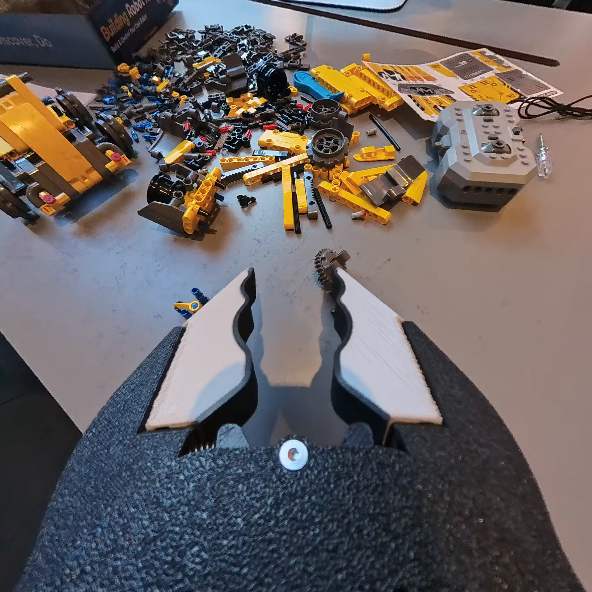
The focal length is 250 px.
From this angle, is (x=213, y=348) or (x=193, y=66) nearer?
(x=213, y=348)

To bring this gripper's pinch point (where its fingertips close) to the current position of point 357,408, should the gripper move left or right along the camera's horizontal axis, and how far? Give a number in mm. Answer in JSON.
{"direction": "right", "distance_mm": 17}

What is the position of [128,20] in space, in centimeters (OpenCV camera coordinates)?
(-24.1, -39.6, 35.7)

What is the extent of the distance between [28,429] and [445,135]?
466 millimetres

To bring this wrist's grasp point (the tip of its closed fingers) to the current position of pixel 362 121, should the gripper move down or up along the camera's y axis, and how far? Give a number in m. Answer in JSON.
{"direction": "up", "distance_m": 0.179}

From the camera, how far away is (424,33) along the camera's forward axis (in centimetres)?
35.9

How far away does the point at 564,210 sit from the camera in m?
0.206

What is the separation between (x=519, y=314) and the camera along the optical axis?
0.170 metres

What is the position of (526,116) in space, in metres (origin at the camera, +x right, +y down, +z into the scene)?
(0.241, -0.188, 0.260)

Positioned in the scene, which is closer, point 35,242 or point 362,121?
point 35,242

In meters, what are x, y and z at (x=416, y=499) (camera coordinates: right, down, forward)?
(0.022, 0.037, 0.045)

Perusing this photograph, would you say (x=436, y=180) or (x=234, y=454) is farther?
(x=436, y=180)

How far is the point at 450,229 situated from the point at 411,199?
4.1 cm

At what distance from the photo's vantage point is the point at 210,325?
9.3 cm

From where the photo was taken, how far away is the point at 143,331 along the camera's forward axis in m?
0.180

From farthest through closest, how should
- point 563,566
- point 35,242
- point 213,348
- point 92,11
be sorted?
1. point 92,11
2. point 35,242
3. point 213,348
4. point 563,566

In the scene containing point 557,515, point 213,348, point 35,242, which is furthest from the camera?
point 35,242

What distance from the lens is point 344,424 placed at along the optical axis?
0.147 metres

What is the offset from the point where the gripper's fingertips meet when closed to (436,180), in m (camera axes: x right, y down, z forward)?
(0.123, -0.087, 0.065)

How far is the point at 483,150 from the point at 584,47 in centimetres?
33.4

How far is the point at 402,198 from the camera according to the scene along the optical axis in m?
0.218

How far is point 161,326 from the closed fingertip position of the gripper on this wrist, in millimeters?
108

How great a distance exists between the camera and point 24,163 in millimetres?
210

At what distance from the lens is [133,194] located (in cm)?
24.3

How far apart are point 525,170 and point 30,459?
47.6cm

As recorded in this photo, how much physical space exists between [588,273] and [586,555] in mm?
169
